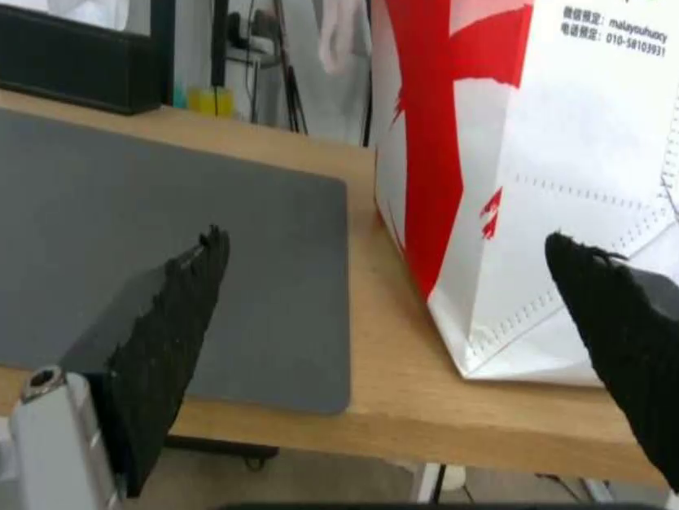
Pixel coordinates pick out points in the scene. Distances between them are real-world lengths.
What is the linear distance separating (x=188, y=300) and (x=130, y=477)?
34 mm

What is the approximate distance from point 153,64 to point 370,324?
0.641 metres

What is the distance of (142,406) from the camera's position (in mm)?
84

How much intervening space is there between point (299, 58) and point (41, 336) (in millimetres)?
2644

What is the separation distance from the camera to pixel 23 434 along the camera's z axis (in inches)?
2.63

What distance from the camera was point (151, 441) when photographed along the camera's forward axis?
0.086m

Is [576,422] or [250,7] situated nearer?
[576,422]

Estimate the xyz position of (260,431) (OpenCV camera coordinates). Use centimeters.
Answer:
(-4.0, 6.7, 20.6)

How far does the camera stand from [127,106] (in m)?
0.650

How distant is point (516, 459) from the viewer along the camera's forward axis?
0.217 m

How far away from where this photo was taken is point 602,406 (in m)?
0.241

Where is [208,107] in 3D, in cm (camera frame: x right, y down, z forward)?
(-34.3, -29.1, 105.3)

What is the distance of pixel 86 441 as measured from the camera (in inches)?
2.69

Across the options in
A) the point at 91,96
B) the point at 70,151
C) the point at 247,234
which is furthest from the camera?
the point at 91,96

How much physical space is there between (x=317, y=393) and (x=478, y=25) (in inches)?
6.91

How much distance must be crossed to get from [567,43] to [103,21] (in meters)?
0.720

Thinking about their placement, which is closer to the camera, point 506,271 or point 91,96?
point 506,271

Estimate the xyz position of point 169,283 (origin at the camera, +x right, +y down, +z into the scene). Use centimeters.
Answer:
(-4.0, 0.5, 9.6)

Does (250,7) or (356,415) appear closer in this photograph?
(356,415)

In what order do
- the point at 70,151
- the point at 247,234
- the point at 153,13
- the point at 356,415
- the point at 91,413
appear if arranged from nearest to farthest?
1. the point at 91,413
2. the point at 356,415
3. the point at 247,234
4. the point at 70,151
5. the point at 153,13

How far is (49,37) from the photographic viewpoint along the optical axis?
0.614 metres

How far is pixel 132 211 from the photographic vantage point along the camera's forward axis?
35.1 cm

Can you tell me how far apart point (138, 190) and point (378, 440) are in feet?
1.003
